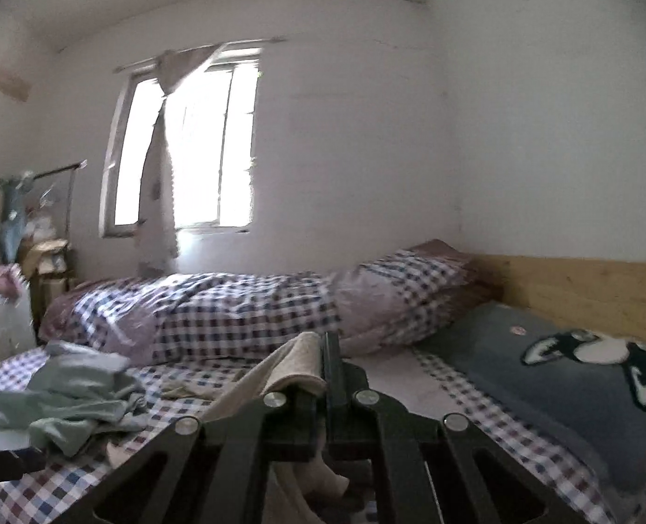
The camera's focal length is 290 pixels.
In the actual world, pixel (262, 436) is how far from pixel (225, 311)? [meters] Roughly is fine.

about 0.92m

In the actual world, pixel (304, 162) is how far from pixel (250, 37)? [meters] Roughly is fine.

about 1.00m

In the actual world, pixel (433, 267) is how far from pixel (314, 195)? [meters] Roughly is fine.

about 0.70m

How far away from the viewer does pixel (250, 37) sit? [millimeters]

about 1381mm

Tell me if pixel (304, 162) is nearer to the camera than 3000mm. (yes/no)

yes

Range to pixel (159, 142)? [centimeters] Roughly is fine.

about 128cm

